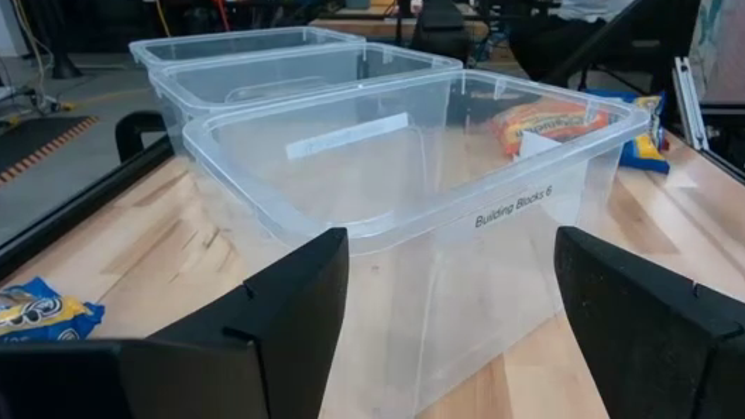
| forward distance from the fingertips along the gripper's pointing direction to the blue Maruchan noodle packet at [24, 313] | 5.3 inches. |
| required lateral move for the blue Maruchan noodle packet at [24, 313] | Left. |
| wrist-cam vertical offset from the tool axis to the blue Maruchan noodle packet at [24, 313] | Down by 4.9 inches. |
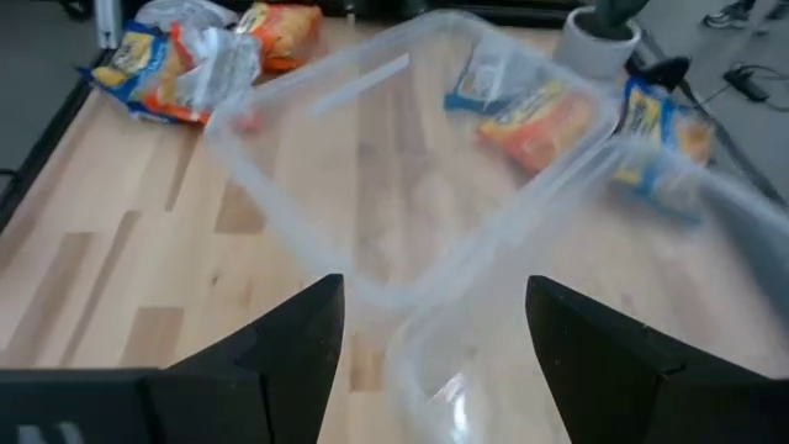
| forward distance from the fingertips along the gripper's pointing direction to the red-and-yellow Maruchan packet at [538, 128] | 13.7 inches. |
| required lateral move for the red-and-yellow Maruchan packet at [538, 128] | Right. |
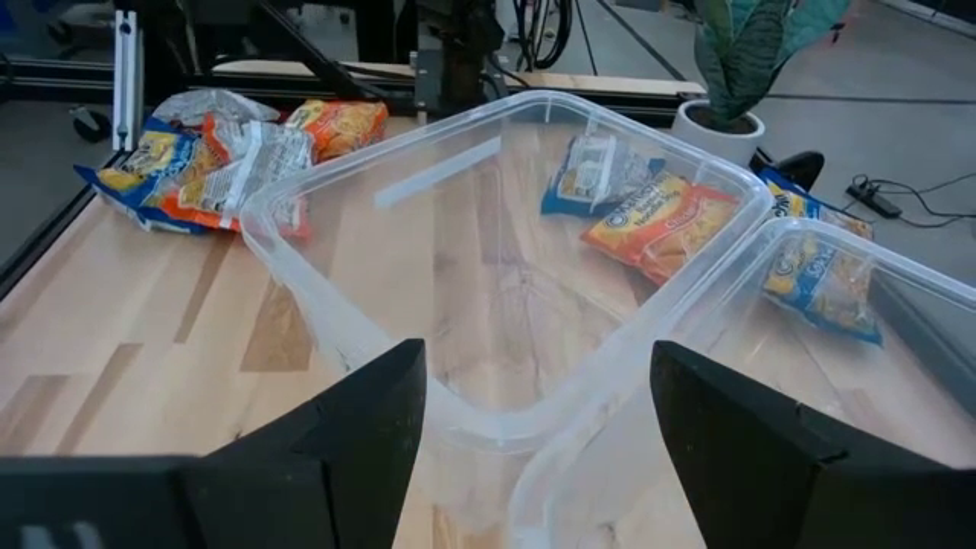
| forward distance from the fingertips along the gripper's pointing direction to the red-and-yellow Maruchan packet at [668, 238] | 11.6 inches. |
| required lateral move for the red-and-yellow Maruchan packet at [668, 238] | Right. |
